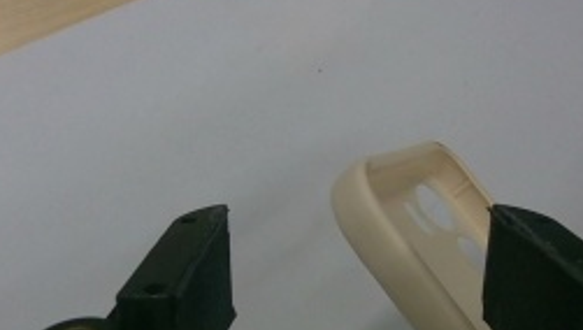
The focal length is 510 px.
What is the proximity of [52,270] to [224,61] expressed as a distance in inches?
6.03

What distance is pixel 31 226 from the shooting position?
24.2 centimetres

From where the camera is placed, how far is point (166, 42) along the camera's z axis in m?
0.32

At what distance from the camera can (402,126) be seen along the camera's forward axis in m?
0.29

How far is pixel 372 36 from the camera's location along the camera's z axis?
0.34 m

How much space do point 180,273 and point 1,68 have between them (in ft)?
0.90

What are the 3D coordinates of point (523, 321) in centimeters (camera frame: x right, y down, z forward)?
(4.1, 2.8, 8.4)

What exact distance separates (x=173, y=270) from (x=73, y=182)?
0.20m

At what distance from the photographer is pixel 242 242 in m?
0.24

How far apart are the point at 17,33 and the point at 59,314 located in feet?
0.68

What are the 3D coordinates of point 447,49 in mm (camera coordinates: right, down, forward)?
(102, -75, 332)

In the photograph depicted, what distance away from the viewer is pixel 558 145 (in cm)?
29.2

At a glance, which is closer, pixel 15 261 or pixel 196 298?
pixel 196 298

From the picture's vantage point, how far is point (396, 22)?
344 millimetres

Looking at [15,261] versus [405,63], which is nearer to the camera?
[15,261]

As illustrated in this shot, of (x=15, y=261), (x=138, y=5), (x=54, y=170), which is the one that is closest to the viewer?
(x=15, y=261)

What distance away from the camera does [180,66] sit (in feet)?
1.01

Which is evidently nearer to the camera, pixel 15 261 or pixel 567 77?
pixel 15 261

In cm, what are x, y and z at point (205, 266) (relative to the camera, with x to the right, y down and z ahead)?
(-1.4, 1.7, 8.3)

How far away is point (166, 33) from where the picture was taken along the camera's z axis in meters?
0.32

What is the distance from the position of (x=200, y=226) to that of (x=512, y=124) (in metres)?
0.26

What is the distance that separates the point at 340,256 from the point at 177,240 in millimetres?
164

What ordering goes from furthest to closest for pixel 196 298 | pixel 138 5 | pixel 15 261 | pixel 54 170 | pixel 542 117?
pixel 138 5
pixel 542 117
pixel 54 170
pixel 15 261
pixel 196 298
